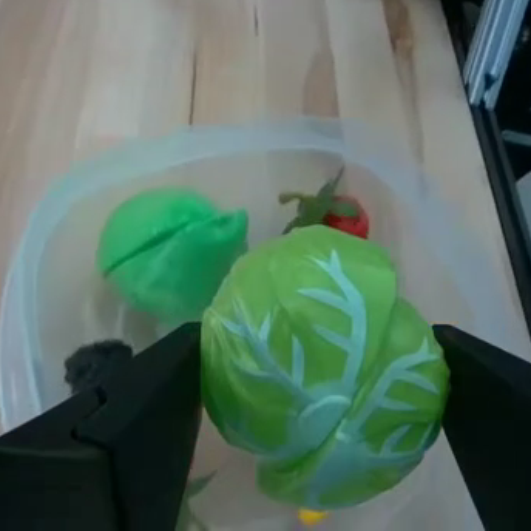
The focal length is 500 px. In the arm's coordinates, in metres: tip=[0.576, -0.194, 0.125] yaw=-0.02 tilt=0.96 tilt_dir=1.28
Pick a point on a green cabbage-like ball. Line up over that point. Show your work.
Green cabbage-like ball: pixel (323, 360)
Where the gripper would land: (317, 345)
Gap right in the picture ≈ -0.008 m
Gap up in the picture ≈ -0.011 m
Picture right, in the arm's axes = (cos(yaw), sin(yaw)) = (cos(-0.02), sin(-0.02)) = (1.000, -0.020)
Picture up, in the arm's axes = (-sin(yaw), cos(yaw)) = (0.020, 1.000)
Move = gap right × picture right + gap up × picture up = -0.008 × (1.000, -0.020) + (-0.011) × (0.020, 1.000) = (-0.008, -0.011) m
Goal = tip + move = (0.576, -0.194) + (-0.008, -0.011) = (0.568, -0.205) m
Length of the move = √((-0.008)² + (-0.011)²) = 0.014 m
Lined up already (within 0.02 m)? 0.014 < 0.02, so yes
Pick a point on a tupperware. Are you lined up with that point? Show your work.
Tupperware: pixel (27, 284)
Where the gripper would land: (317, 345)
Gap right in the picture ≈ -0.078 m
Gap up in the picture ≈ 0.063 m
Picture right, in the arm's axes = (cos(yaw), sin(yaw)) = (cos(-0.02), sin(-0.02)) = (1.000, -0.020)
Picture up, in the arm's axes = (-sin(yaw), cos(yaw)) = (0.020, 1.000)
Move = gap right × picture right + gap up × picture up = -0.078 × (1.000, -0.020) + 0.063 × (0.020, 1.000) = (-0.077, 0.065) m
Goal = tip + move = (0.576, -0.194) + (-0.077, 0.065) = (0.499, -0.129) m
Length of the move = √((-0.077)² + 0.065²) = 0.101 m
Lined up (within 0.02 m)? 0.101 ≥ 0.02, so no
